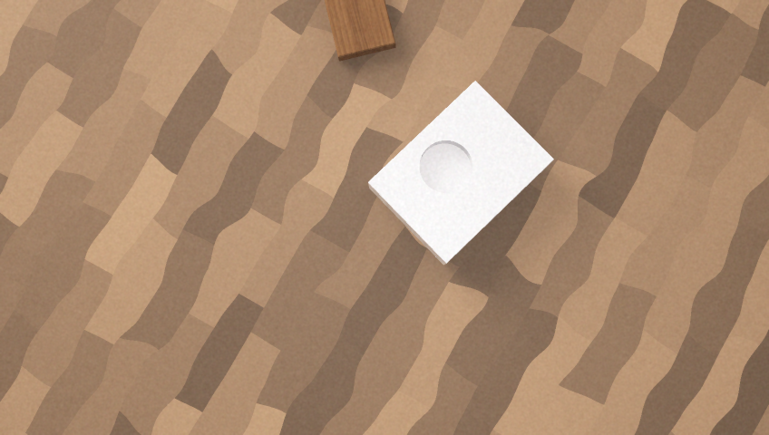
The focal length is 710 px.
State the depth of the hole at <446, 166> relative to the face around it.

0.5 inches

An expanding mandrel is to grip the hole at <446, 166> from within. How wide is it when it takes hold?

1.7 inches

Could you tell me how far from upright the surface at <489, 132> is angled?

90 deg

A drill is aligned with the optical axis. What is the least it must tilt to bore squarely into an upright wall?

84 deg

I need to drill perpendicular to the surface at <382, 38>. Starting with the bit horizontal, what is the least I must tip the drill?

90 deg

